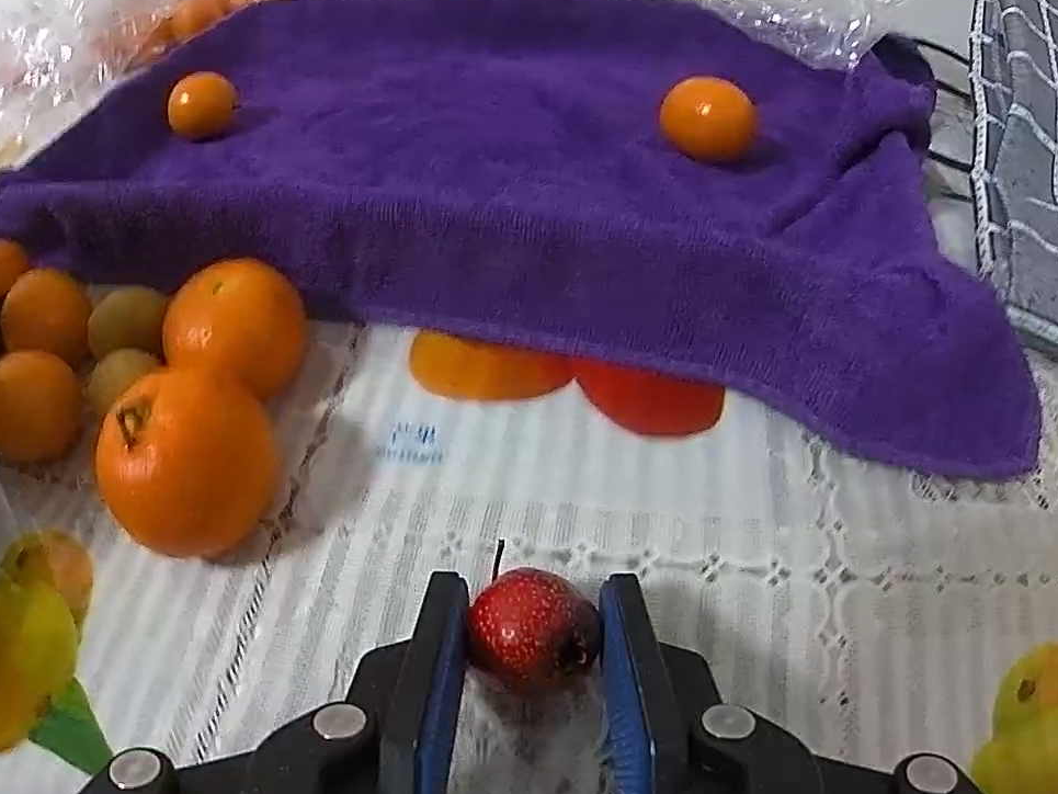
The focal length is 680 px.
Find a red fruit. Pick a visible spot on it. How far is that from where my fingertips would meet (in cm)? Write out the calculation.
Where the fingertips would meet: pixel (539, 609), depth ≈ 12.9 cm
Red fruit: pixel (534, 628), depth ≈ 10.7 cm
Ahead = object depth - fingertip depth = 10.7 - 12.9 = -2.2 cm
Right of the fingertips ≈ -0.1 cm
Down from the fingertips ≈ -0.3 cm
Straight-line distance = √(ahead² + right² + down²) = √((-2.2)² + (-0.1)² + (-0.3)²) = 2.2 cm
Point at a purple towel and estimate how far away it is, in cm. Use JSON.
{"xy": [443, 159], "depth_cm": 23.4}
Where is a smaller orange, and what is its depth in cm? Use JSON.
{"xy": [705, 114], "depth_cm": 21.4}
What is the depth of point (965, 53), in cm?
38.6
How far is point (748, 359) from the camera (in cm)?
15.6
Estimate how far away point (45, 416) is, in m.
0.147
